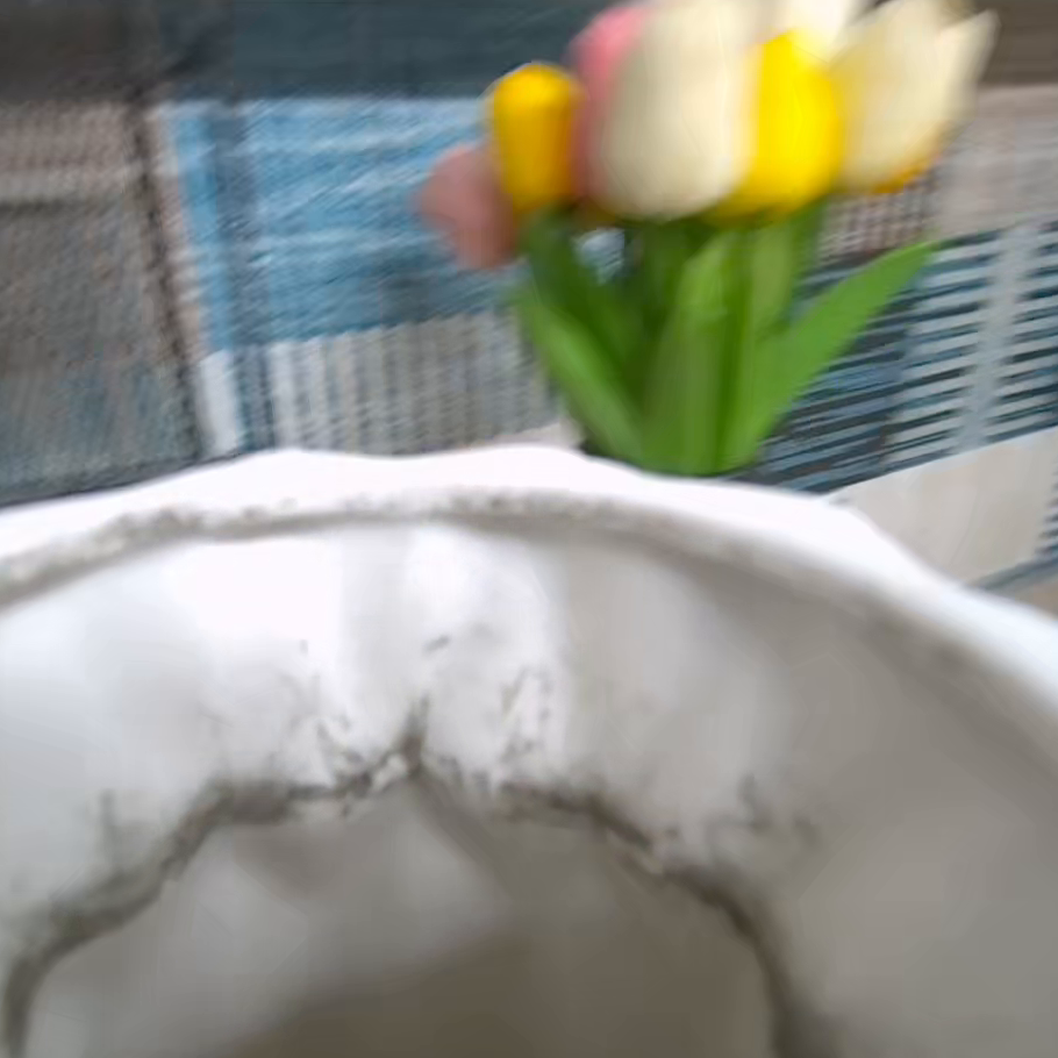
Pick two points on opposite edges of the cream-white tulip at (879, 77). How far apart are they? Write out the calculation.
Physical span ≈ 3.8 cm
Endpoints: (839, 53), (955, 124)
Apparent span = sqrt((955 - 839)^2 + (124 - 53)^2) = 136 px
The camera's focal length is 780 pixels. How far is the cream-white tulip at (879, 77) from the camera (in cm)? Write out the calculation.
Distance from the camera = focal length * physical span / apparent span = 780 * 3.8 / 136 = 21.8 cm
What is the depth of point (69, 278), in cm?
30.2
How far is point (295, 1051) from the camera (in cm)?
11.4
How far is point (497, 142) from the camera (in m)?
0.253
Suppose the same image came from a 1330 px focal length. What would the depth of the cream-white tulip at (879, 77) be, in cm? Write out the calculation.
Distance from the camera = focal length * physical span / apparent span = 1330 * 3.8 / 136 = 37.2 cm
